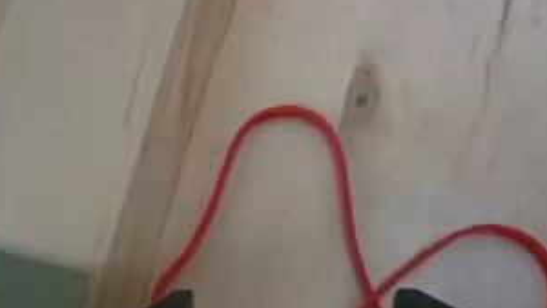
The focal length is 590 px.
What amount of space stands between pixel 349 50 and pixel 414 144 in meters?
0.028

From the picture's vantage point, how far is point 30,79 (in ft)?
0.481

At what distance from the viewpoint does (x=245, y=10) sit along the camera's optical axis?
15.0 centimetres

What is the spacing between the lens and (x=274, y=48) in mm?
147

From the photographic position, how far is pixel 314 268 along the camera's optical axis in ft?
0.432

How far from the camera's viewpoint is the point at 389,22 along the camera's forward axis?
0.147 metres

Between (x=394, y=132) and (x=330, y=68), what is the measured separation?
22 millimetres

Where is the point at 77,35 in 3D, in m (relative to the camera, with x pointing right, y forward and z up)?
(-0.050, 0.149, 0.030)

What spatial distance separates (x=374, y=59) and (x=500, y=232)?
0.162ft

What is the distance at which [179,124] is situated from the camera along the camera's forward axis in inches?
5.59

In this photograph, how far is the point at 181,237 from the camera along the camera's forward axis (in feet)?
0.441

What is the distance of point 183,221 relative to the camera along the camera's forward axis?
5.34 inches

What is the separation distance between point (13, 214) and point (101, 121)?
3.1 cm

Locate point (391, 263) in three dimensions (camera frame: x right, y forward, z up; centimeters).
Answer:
(2.6, 13.1, -2.4)
